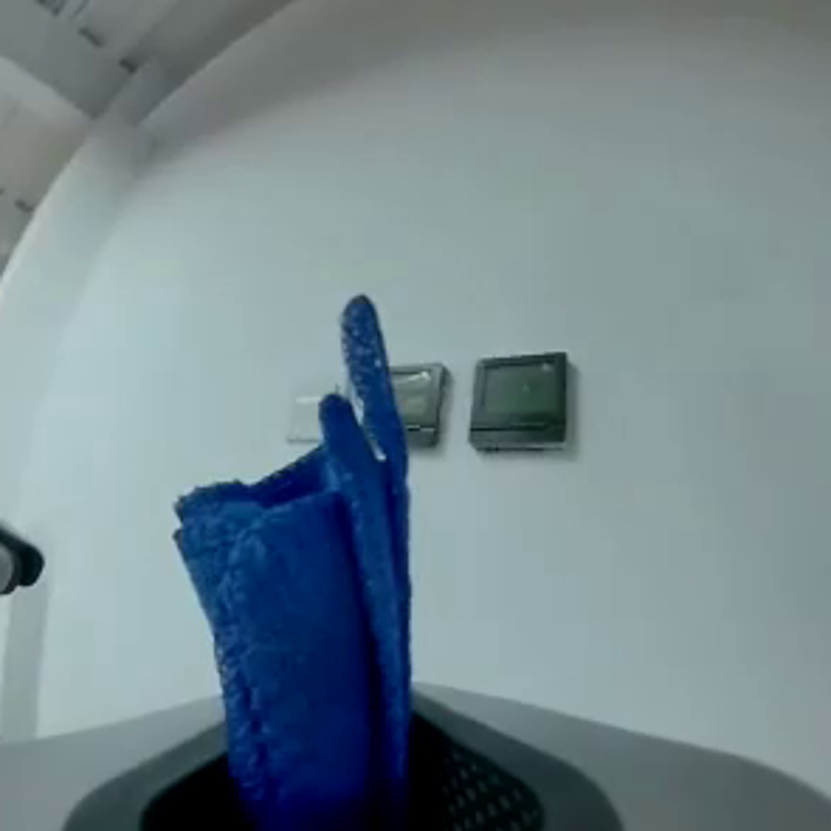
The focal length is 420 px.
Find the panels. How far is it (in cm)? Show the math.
Location: (525, 404)
Opposite edges: (471, 402), (570, 402)
Size in pixels = 570 - 471 = 99 px
Real size ≈ 8.8 cm
Depth = focal length · real size / size in pixels = 420 · 8.8 / 99 = 37.3 cm
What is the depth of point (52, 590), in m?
0.885
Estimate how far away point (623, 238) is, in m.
0.350
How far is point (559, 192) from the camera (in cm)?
40.6
